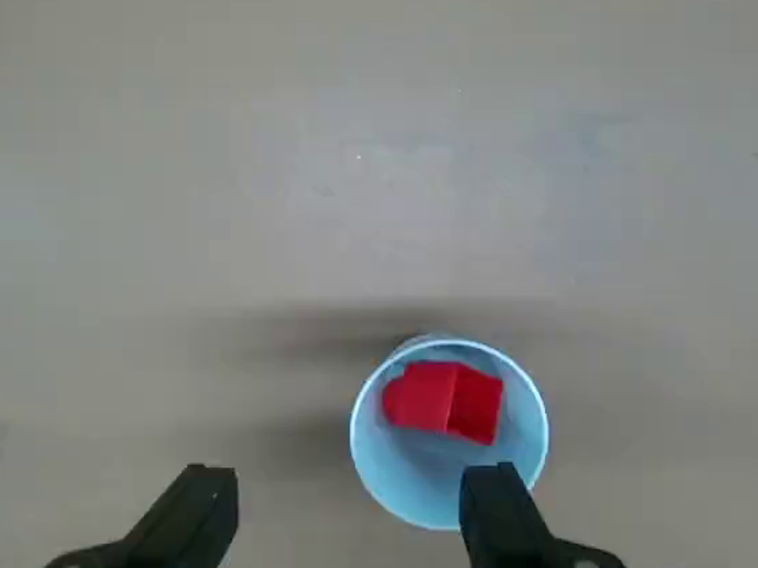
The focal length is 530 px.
### What's the minimum gripper opening that fits around the red block at x=441, y=396?
31 mm

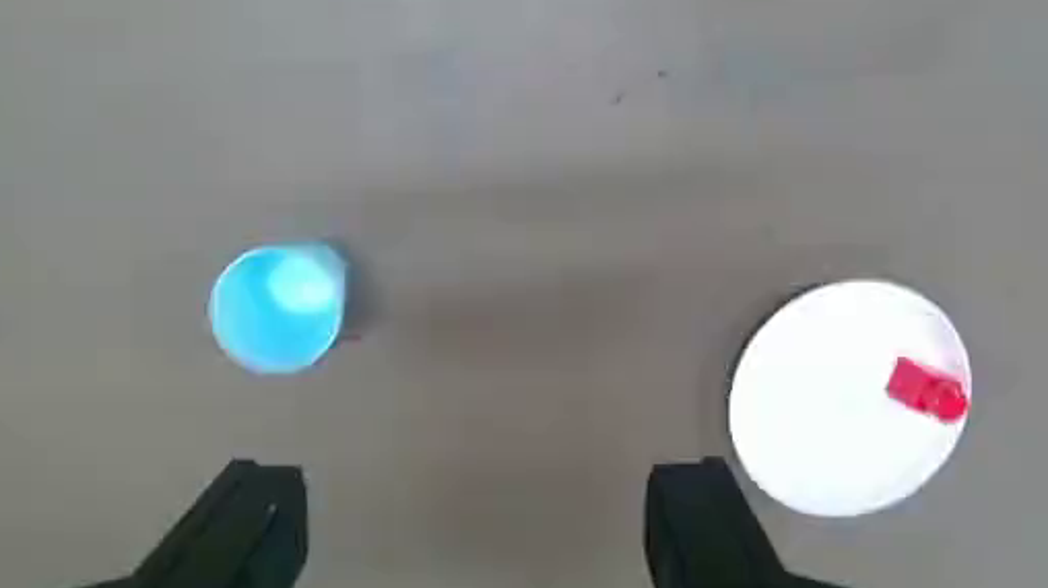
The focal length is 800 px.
### What's the minimum gripper opening that fits around the blue cup at x=281, y=298?
80 mm

